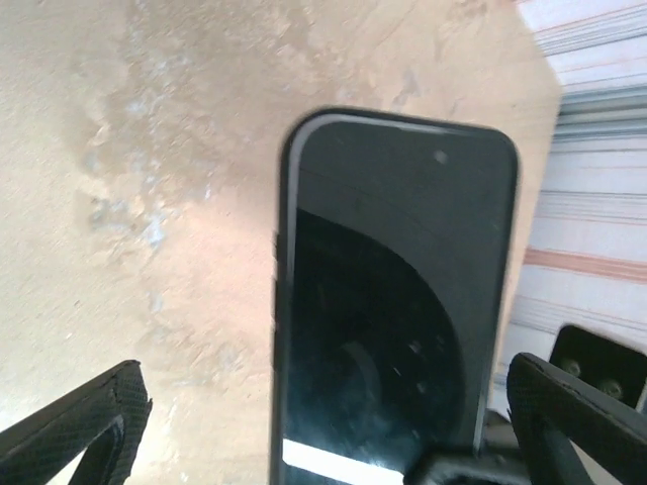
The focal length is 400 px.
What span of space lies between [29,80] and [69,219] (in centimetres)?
7.1

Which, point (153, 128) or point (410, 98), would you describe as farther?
point (410, 98)

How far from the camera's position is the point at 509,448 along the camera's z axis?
0.146m

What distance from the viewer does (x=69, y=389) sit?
0.220 metres

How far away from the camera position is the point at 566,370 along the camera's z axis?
0.180m

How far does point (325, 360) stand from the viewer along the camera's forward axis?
11.0 centimetres

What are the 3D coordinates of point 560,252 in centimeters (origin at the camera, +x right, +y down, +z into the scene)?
(40.2, 2.0, 65.2)

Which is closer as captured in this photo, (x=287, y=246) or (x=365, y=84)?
(x=287, y=246)

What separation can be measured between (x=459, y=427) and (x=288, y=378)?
0.063 meters

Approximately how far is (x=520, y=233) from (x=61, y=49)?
0.603 metres

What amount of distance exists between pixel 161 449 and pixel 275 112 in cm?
24.5

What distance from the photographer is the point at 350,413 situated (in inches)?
4.58

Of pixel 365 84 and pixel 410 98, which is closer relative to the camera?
pixel 365 84

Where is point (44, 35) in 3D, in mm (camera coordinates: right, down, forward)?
(-136, -101, 193)

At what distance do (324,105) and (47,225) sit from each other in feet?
0.688

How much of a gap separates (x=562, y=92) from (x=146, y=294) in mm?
700

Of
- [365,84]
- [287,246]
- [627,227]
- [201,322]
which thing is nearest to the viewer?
[287,246]

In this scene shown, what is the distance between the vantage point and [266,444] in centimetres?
32.1

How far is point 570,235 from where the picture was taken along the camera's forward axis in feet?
2.123

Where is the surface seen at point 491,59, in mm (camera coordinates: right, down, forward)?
(212, -223, 481)

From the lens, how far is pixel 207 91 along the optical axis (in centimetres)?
25.1

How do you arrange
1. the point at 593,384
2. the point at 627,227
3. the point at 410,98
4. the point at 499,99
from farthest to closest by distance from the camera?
the point at 627,227 > the point at 499,99 > the point at 410,98 > the point at 593,384

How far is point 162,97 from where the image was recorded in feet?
0.766
